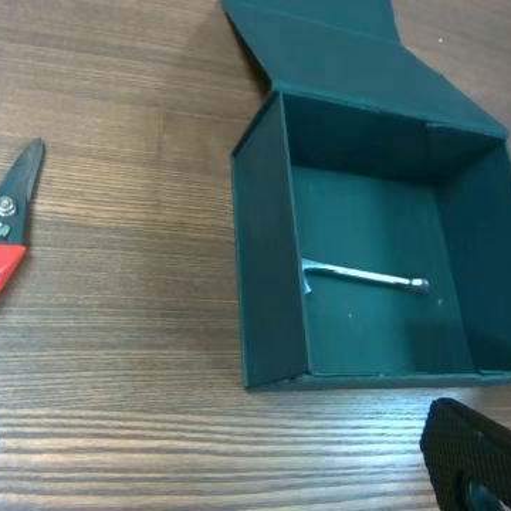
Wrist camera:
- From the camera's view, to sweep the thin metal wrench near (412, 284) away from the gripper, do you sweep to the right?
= yes
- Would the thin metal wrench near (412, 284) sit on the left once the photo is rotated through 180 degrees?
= yes
